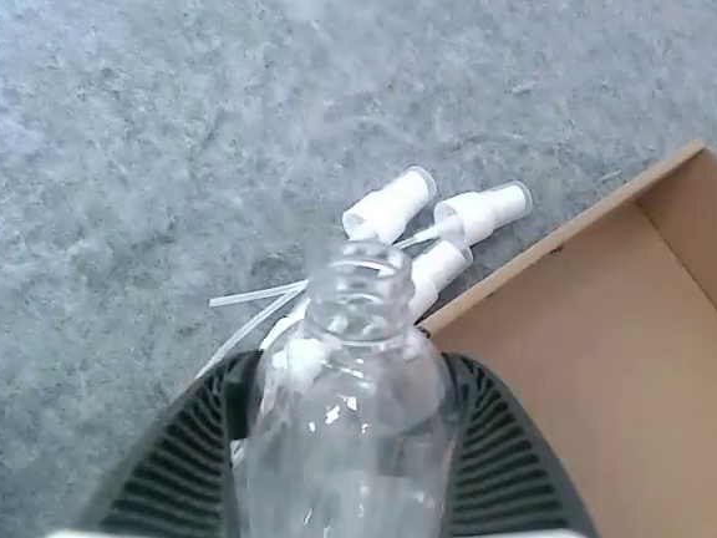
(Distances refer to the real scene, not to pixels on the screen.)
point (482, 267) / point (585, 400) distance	0.08 meters.
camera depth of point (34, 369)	0.21 meters.
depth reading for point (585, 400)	0.26 meters.
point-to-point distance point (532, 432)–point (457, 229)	0.16 meters.
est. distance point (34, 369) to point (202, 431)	0.14 meters.
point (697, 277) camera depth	0.28 meters.
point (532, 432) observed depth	0.10 meters.
